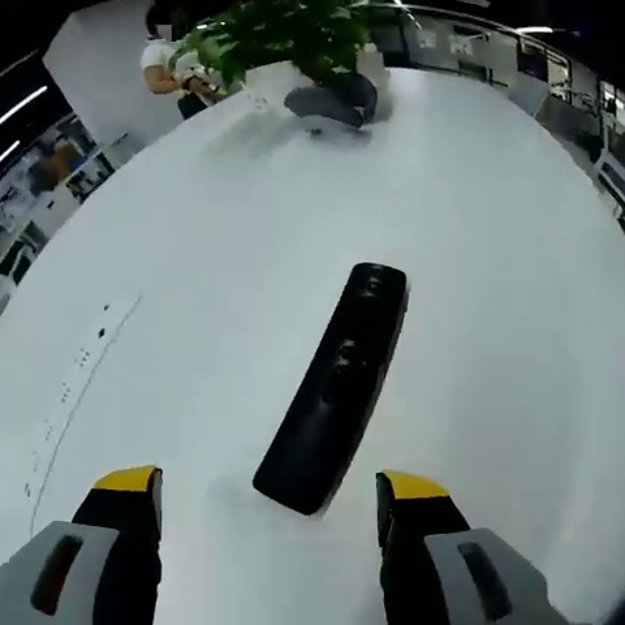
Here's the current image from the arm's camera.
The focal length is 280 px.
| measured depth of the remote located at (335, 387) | 14.4cm |
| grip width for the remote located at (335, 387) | 4.4cm |
